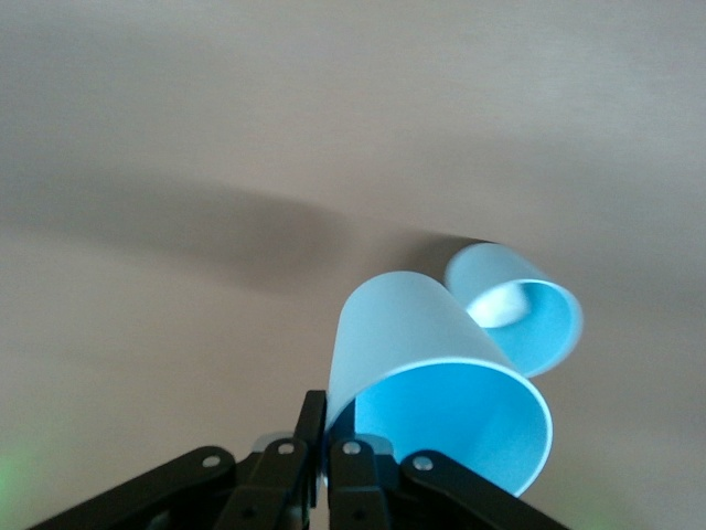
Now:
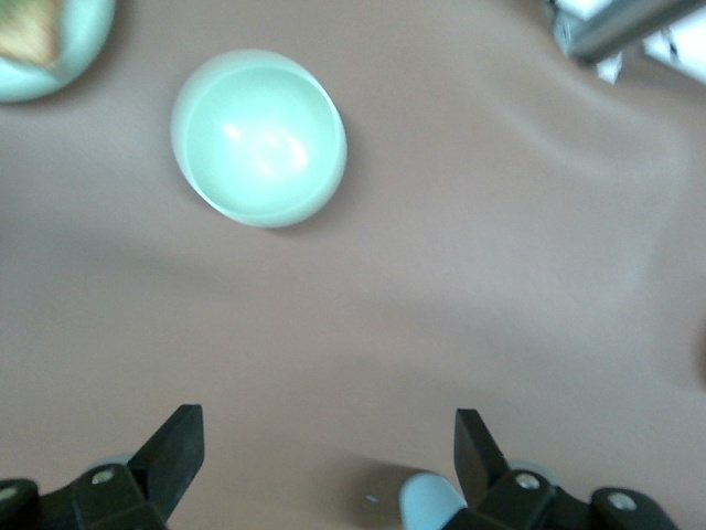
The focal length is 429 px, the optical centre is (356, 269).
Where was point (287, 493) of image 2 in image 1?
[293, 281]
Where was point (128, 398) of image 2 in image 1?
[54, 168]
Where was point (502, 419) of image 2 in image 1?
[597, 160]
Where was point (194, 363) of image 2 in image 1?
[125, 109]
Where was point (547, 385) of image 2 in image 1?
[679, 99]
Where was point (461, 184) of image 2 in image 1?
out of view
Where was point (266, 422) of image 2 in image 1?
[247, 188]
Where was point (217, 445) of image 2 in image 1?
[190, 225]
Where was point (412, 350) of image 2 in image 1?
[452, 54]
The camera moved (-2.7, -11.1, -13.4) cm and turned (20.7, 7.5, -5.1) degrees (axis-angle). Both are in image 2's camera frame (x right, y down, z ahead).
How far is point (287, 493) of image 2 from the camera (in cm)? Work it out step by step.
Same point in image 1: (293, 281)
Lens distortion: small
Without the rotation = (293, 281) rotated by (-20.7, -7.5, 5.1) degrees = (218, 439)
Disparity in x = 218 - 287 = -69 px
Pixels from centre = 218 - 356 = -138 px
Depth = (focal length * move right - pixels from centre * move ahead) / disparity = (429 * (-2.7) - (-138) * (-13.4)) / (-69) = (-1158.3 - 1849.2) / (-69) = -3007.5 / (-69) = 43.6 cm
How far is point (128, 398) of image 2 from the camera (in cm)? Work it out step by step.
Same point in image 1: (54, 168)
Lens distortion: small
Without the rotation = (54, 168) rotated by (-20.7, -7.5, 5.1) degrees = (-23, 292)
Disparity in x = -23 - 128 = -151 px
Pixels from centre = -23 - 356 = -379 px
Depth = (focal length * move right - pixels from centre * move ahead) / disparity = (429 * (-2.7) - (-379) * (-13.4)) / (-151) = (-1158.3 - 5078.6) / (-151) = -6236.9 / (-151) = 41.3 cm
